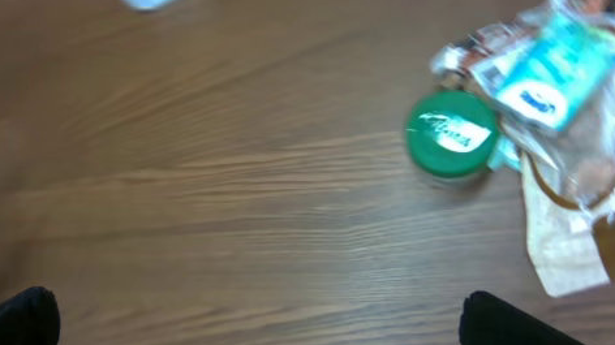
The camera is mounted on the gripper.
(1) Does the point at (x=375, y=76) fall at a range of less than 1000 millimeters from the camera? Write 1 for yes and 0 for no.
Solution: 1
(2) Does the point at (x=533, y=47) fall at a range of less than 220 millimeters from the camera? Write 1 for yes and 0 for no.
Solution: 0
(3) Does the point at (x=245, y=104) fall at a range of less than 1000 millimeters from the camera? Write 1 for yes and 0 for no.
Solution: 1
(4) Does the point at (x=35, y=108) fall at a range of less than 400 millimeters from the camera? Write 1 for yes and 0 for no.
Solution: 0
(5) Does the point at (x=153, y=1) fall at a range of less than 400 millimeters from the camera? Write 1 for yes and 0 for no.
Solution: 0
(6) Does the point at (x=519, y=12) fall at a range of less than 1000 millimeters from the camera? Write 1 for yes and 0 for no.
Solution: 1
